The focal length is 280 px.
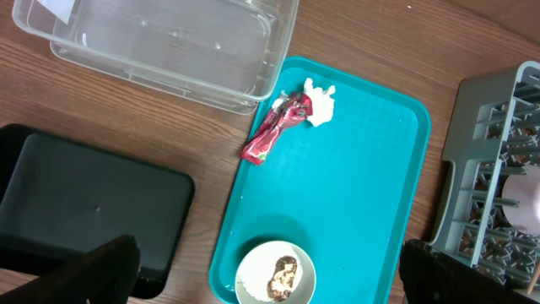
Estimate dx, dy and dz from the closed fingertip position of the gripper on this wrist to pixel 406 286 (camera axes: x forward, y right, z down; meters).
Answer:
(-0.003, 0.047, 0.011)

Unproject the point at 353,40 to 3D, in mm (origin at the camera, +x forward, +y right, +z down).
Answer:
(488, 149, -201)

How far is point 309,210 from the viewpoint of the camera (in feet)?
1.512

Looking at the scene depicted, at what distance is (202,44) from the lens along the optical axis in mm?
445

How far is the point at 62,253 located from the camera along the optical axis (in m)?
0.399

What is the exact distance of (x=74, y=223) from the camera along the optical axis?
15.87 inches

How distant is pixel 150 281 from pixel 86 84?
31.7cm

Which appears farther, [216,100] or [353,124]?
[353,124]

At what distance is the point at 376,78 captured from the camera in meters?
0.492

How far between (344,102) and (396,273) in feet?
1.038

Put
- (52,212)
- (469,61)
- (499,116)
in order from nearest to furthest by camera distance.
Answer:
1. (52,212)
2. (499,116)
3. (469,61)

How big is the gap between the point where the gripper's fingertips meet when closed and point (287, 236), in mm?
374

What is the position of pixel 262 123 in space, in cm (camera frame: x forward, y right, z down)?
(44.0, -1.2, -4.7)

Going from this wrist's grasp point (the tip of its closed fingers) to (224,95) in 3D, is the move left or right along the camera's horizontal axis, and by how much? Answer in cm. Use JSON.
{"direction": "left", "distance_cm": 6.7}

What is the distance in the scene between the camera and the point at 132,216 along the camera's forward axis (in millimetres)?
415

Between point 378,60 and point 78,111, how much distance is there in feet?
1.655

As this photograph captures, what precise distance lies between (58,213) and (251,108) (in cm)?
32.8

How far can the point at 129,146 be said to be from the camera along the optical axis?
42.3cm

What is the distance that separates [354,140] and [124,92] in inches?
15.16

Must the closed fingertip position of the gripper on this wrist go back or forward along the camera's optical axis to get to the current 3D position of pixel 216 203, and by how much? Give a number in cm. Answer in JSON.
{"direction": "forward", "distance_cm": 34.5}

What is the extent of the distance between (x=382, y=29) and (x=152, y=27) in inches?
15.73

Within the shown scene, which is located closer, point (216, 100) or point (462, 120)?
point (216, 100)

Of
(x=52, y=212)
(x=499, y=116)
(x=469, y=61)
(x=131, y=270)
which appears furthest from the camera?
(x=469, y=61)

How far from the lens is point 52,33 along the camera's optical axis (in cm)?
36.3

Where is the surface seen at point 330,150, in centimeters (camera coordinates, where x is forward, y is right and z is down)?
(47.0, 10.2, -0.4)

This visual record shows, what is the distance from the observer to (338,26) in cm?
48.5

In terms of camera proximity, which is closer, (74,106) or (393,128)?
(74,106)
